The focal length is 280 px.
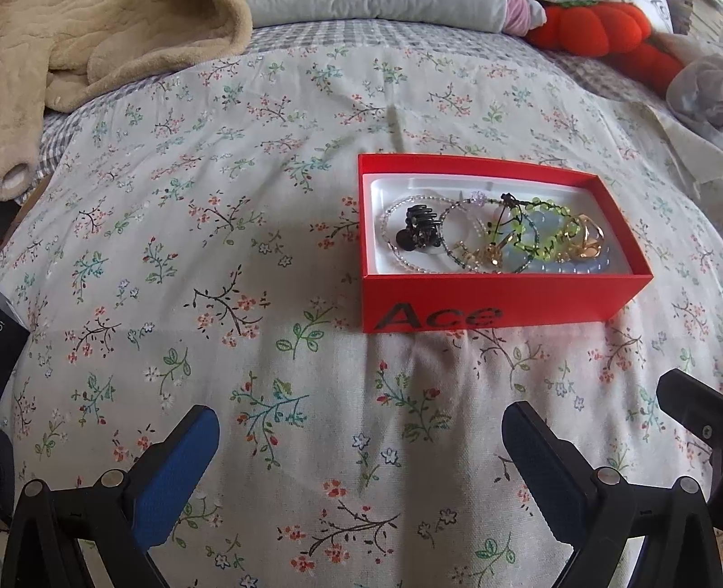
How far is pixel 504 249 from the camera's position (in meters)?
0.173

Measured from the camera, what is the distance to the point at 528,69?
0.353 metres

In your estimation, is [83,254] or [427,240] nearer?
[427,240]

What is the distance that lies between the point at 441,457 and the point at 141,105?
1.963 ft

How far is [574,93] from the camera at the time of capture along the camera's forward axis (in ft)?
1.129

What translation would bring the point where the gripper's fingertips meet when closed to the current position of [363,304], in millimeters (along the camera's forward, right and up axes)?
(36, 0, 35)

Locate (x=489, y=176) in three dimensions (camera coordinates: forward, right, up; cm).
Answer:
(20.0, 8.5, 8.6)

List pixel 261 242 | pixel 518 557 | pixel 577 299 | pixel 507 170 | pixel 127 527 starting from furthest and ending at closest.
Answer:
pixel 261 242
pixel 507 170
pixel 577 299
pixel 518 557
pixel 127 527

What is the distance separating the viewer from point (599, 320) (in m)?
0.192

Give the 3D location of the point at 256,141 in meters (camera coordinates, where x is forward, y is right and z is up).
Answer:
(0.324, -0.118, 0.181)

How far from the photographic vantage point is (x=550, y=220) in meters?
0.181

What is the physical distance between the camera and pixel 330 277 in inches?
8.62

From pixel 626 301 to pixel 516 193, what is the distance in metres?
0.107

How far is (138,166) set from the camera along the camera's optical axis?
308 mm

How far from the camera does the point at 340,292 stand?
0.213m

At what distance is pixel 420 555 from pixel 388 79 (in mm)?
468

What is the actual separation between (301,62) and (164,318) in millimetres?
372

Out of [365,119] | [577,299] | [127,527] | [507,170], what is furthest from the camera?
[365,119]

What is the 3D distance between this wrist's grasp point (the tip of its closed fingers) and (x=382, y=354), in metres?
0.064

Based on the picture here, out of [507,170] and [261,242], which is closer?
[507,170]

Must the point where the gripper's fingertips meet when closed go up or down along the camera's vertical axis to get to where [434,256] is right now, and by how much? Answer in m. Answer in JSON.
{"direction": "up", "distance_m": 0.061}

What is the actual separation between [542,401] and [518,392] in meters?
0.017

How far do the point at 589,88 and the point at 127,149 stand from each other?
2.638 feet

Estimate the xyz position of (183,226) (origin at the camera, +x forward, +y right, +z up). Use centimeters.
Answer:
(24.5, -15.1, 6.5)

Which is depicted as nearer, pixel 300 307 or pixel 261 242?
pixel 300 307

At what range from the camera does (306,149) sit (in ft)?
0.956

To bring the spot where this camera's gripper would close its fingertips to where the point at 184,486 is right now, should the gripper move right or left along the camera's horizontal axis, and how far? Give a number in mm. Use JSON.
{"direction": "left", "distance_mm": 52}
